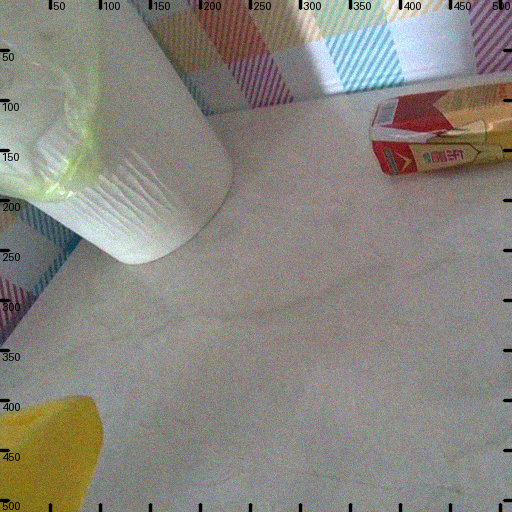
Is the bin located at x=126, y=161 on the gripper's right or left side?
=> left
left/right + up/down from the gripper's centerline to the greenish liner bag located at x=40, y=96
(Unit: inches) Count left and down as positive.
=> 8.9, -1.6
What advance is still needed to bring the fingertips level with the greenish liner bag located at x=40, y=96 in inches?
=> 12.1
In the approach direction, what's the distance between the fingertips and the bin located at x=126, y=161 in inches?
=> 14.4
